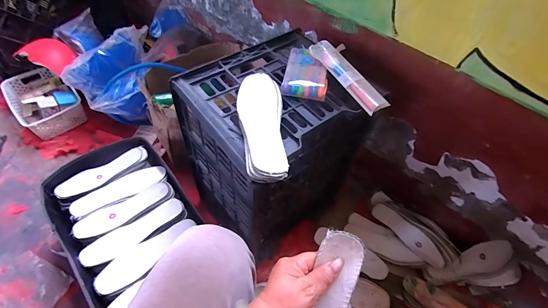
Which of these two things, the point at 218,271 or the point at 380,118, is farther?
the point at 380,118

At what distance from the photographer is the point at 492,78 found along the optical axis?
56.2 cm

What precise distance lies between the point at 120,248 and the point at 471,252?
2.901 ft

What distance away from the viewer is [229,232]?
1.325 ft

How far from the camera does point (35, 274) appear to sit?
77.9 cm

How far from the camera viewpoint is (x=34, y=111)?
1.05 m

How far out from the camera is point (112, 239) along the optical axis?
690 millimetres

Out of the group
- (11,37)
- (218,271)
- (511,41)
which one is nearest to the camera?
(218,271)

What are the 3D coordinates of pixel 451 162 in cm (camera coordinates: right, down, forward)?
(43.0, 2.1, 72.0)

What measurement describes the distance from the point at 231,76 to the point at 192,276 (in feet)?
1.27

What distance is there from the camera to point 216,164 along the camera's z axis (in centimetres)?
61.8

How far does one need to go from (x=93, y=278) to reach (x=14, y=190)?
0.54m

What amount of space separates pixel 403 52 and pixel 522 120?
26.1cm

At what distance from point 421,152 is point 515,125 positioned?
0.21 metres

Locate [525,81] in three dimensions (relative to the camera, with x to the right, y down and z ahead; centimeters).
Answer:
(45.2, -13.0, 53.5)

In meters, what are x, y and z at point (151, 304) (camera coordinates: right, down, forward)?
(-0.140, 0.172, 0.340)

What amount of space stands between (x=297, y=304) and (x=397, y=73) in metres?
0.57

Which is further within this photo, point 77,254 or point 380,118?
point 380,118

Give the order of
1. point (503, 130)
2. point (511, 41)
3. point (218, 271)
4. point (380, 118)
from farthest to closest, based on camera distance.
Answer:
point (380, 118), point (503, 130), point (511, 41), point (218, 271)

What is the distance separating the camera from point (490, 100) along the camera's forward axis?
23.11 inches

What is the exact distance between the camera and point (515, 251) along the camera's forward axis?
697 mm

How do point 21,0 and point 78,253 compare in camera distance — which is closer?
point 78,253

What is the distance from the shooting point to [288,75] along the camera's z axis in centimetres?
57.9
